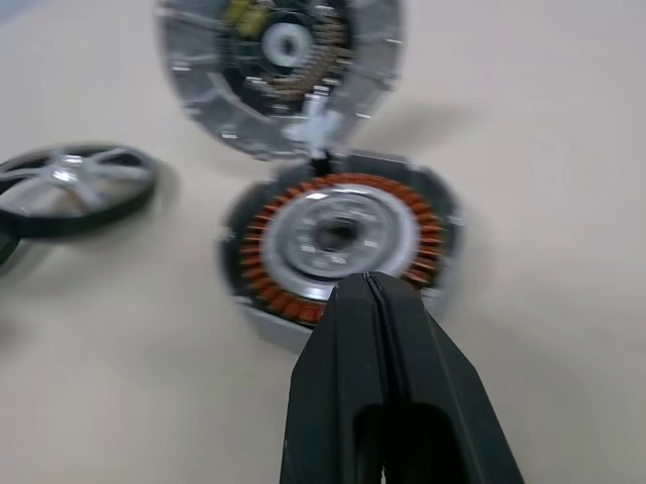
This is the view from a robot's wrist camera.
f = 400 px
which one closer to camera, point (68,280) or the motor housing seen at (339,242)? The motor housing seen at (339,242) is the nearer one.
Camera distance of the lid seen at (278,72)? Roughly 15.9 centimeters.
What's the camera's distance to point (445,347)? Point (445,347) sits about 6.8 centimeters away.
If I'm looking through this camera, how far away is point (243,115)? 16.3 centimeters or so.
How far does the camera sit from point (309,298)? Point (309,298) sits about 13.8 centimeters away.
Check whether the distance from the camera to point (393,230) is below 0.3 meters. yep
